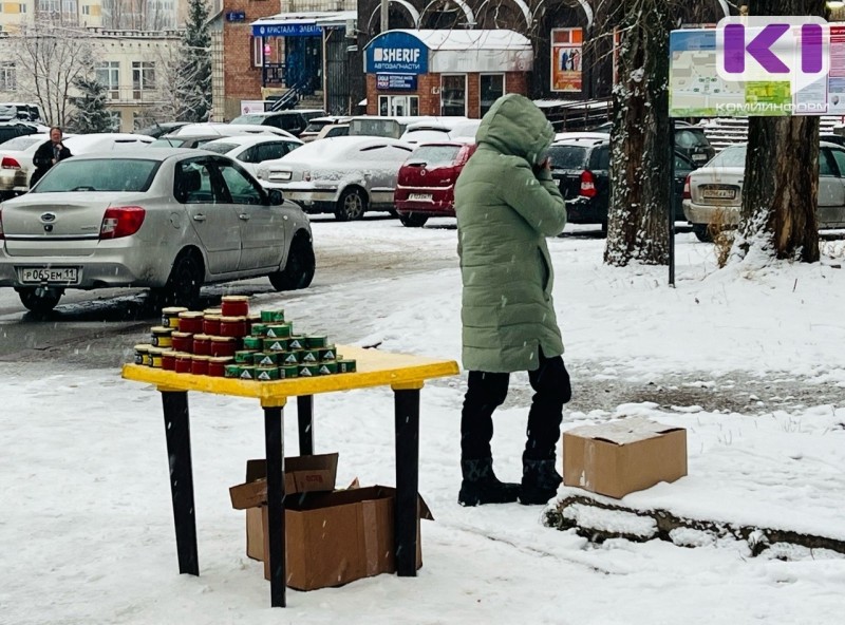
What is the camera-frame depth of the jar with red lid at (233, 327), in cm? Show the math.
Opposite edges: (219, 326), (247, 326)
True span across the view ≈ 10.1 cm
Apparent span = 247 − 219 = 28 px
Focal length ≈ 1550 px
Distance = focal length × true span ÷ apparent span = 1550 × 10.1 ÷ 28 = 559.1 cm
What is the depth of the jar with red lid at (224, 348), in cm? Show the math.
Opposite edges: (210, 345), (239, 345)
True span across the view ≈ 10.4 cm
Apparent span = 239 − 210 = 29 px
Distance = focal length × true span ÷ apparent span = 1550 × 10.4 ÷ 29 = 555.9 cm
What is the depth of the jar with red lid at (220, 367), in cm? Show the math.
Opposite edges: (208, 361), (233, 361)
True span across the view ≈ 8.8 cm
Apparent span = 233 − 208 = 25 px
Distance = focal length × true span ÷ apparent span = 1550 × 8.8 ÷ 25 = 545.6 cm
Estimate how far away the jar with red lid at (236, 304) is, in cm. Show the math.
Opposite edges: (220, 306), (249, 306)
True span across the view ≈ 10.5 cm
Apparent span = 249 − 220 = 29 px
Distance = focal length × true span ÷ apparent span = 1550 × 10.5 ÷ 29 = 561.2 cm
